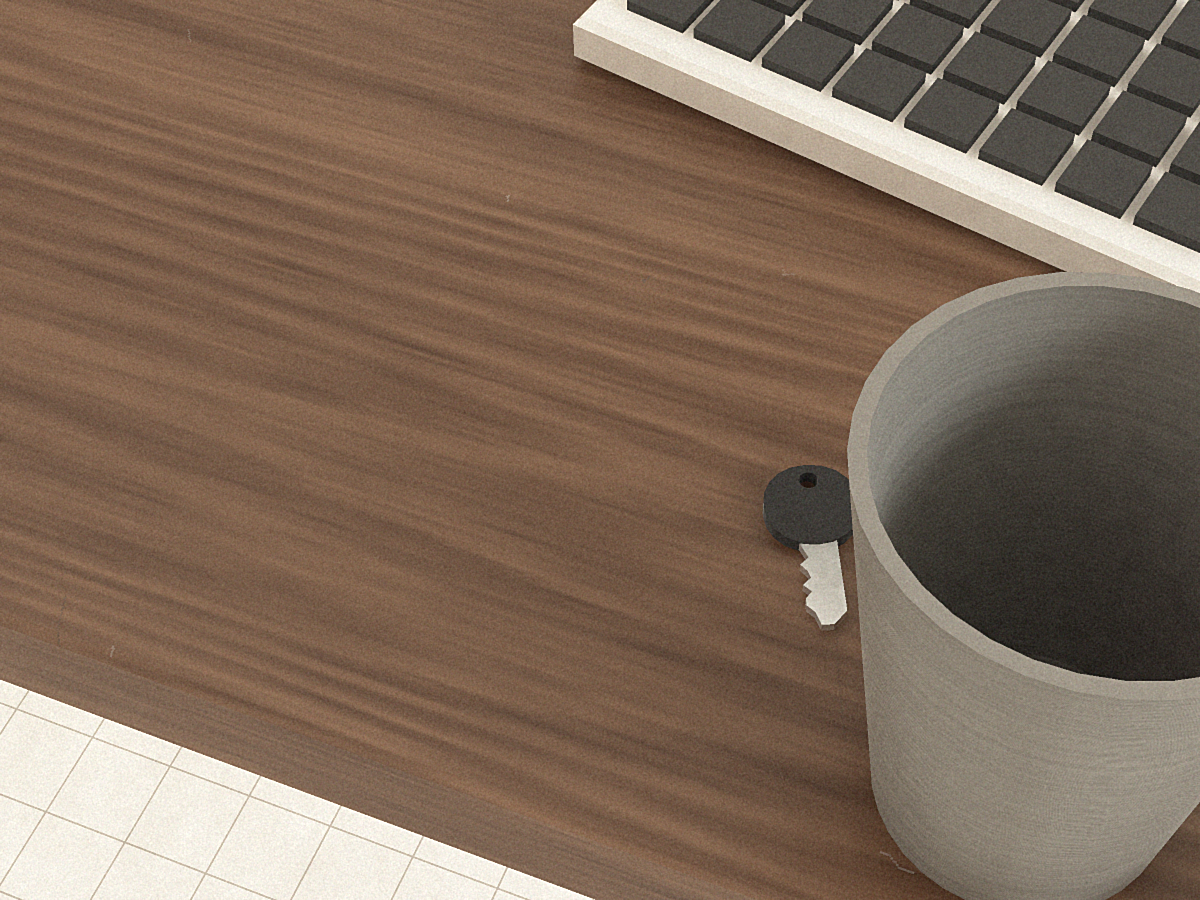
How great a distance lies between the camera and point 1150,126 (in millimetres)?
462

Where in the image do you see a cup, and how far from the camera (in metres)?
(1051, 559), 0.374 metres

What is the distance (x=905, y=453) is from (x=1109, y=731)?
6.4 cm

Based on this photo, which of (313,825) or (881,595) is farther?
(313,825)

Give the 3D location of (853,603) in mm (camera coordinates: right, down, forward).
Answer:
(51, 31, 406)

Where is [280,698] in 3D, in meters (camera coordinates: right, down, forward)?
(-0.062, 0.048, 0.396)

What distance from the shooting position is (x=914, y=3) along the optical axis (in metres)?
0.492

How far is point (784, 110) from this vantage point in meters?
0.474

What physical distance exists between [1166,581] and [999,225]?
0.122 metres

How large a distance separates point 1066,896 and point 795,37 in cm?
22.0

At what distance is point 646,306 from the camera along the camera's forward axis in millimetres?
455

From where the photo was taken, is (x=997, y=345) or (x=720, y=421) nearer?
(x=997, y=345)

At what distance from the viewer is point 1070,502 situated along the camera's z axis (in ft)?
1.190

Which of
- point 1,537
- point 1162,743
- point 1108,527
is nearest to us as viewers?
point 1162,743

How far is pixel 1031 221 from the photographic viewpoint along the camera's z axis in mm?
452

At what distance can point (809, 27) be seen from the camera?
0.485m

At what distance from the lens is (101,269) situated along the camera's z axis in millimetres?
465

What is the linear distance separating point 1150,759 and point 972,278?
0.586 feet
